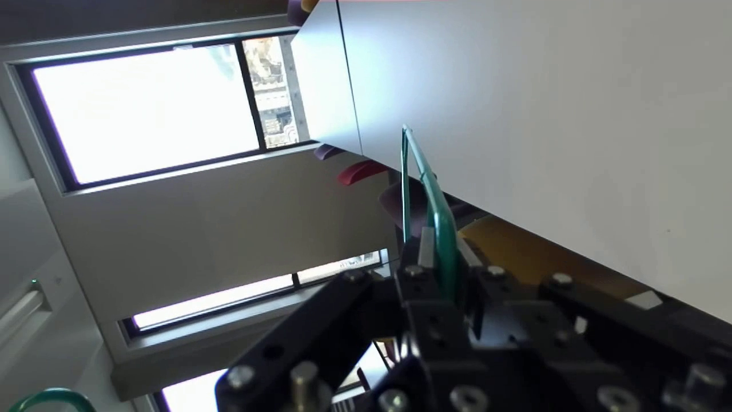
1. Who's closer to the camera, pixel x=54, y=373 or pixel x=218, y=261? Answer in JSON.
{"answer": "pixel x=54, y=373"}
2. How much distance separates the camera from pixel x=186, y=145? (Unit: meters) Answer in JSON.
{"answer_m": 3.51}
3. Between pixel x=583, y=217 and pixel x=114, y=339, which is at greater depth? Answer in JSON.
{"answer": "pixel x=114, y=339"}
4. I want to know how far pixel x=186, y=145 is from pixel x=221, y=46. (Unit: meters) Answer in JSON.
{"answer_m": 0.92}
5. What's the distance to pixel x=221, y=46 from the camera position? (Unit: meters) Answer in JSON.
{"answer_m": 3.38}
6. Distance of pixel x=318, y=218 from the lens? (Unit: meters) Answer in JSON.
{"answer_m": 3.84}
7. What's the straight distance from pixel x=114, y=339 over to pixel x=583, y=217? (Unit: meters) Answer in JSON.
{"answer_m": 4.13}
